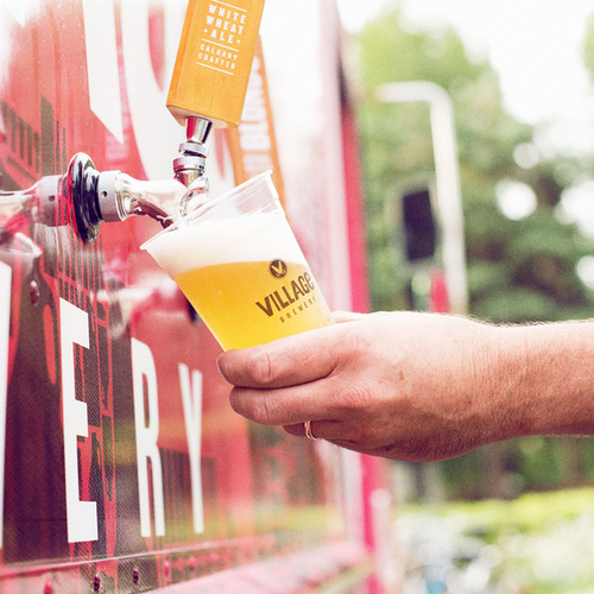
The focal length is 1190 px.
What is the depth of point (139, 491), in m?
0.85
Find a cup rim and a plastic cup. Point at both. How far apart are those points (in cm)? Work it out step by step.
Cup rim: at (213, 204), depth ≈ 73.6 cm
Plastic cup: at (241, 266), depth ≈ 73.3 cm
Offset across the image ≈ 4.2 cm
Depth offset = 73.6 − 73.3 = 0.3 cm
Distance = √(offset across the image² + depth offset²) = √(4.2² + 0.3²) = 4.2 cm
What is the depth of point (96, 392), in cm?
77.4
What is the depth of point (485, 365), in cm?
85.4
